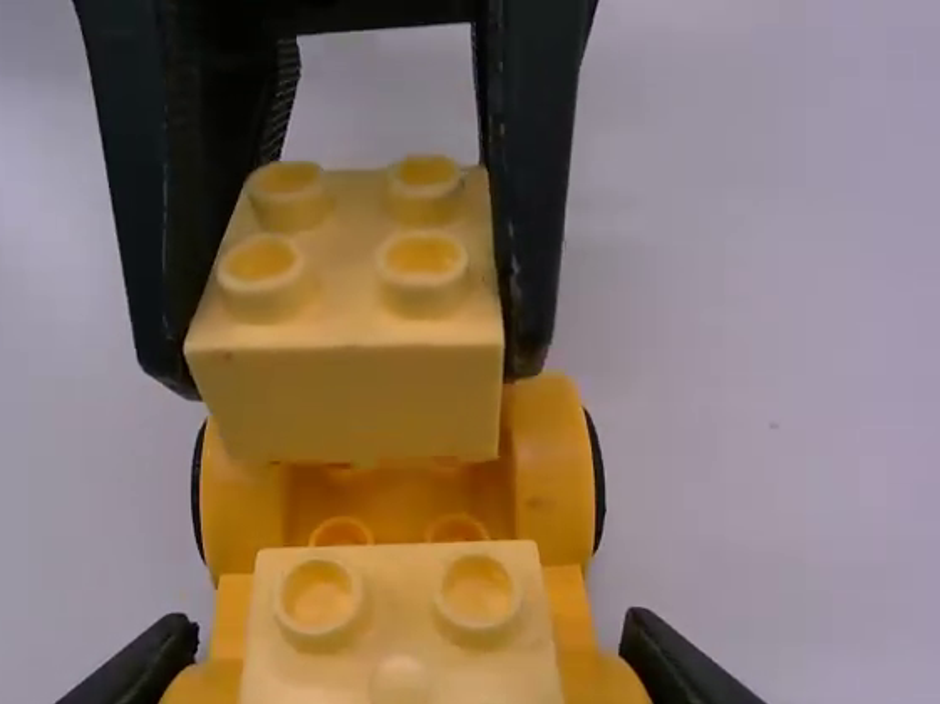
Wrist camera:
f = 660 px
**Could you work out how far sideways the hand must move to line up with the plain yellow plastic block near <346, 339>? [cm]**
0.7 cm to the left

